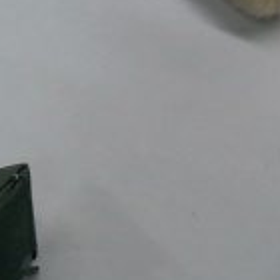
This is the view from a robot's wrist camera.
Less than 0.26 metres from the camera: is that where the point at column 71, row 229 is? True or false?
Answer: True
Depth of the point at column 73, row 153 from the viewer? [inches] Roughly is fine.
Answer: 5 inches
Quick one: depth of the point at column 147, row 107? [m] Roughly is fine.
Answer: 0.13 metres
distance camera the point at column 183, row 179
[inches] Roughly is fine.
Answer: 4 inches
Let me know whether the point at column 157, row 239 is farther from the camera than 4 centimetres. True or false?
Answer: True
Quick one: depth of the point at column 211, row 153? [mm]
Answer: 117 millimetres
